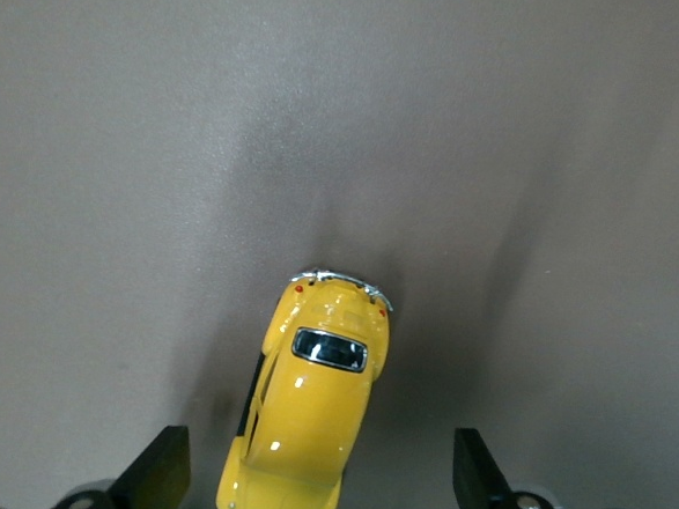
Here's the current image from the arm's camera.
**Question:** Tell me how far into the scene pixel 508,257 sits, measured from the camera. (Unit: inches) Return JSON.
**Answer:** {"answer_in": 7.3}

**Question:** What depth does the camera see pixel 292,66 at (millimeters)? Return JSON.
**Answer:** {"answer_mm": 173}

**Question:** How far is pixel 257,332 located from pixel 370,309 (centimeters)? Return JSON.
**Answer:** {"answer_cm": 5.1}

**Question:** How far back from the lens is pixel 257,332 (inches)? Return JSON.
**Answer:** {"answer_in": 7.3}

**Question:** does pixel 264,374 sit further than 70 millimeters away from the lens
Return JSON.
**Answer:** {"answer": true}

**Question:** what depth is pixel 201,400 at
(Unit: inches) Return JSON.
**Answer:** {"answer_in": 7.4}

